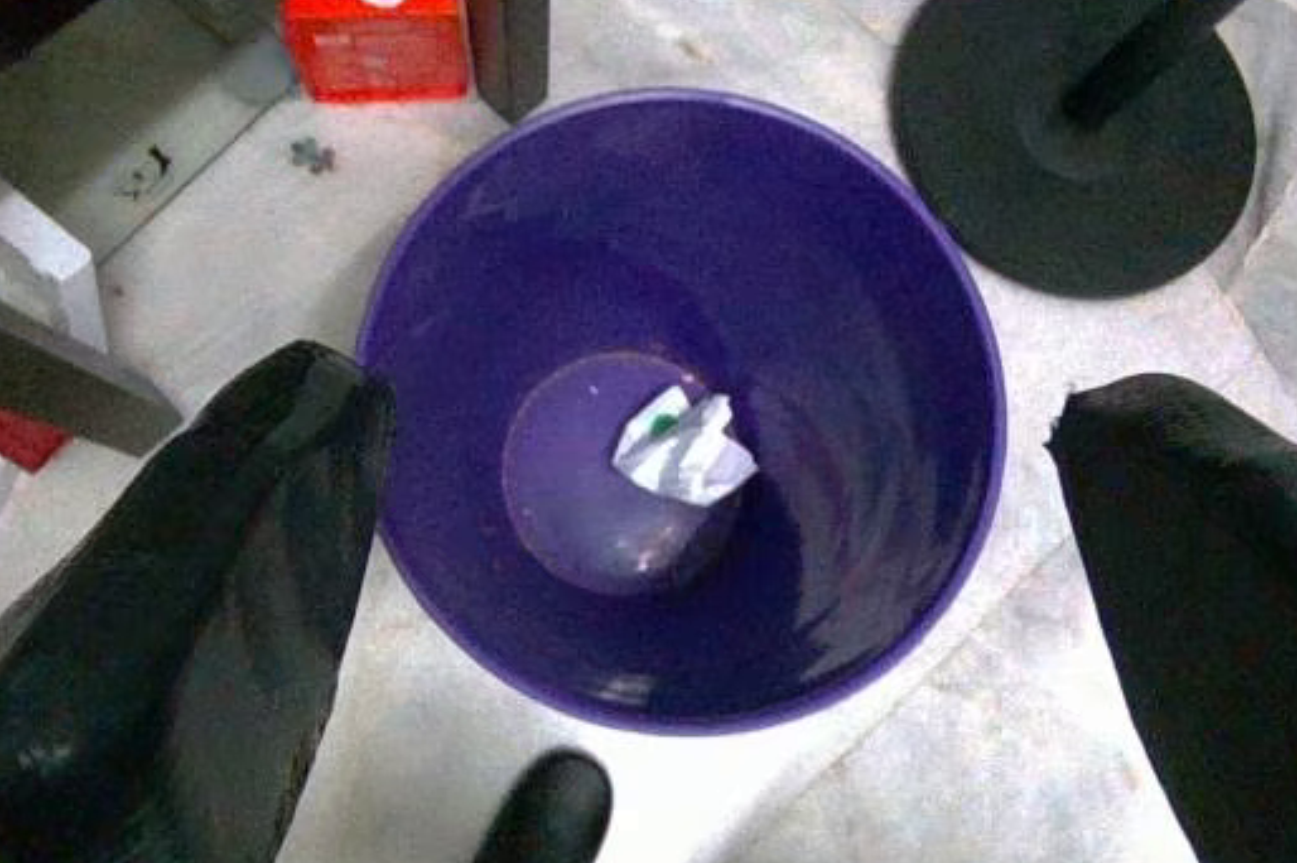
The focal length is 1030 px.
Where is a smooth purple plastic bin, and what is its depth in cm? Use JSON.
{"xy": [917, 521], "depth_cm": 46.7}
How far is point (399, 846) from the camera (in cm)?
63.5
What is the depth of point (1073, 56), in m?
0.775
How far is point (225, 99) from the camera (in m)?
0.700
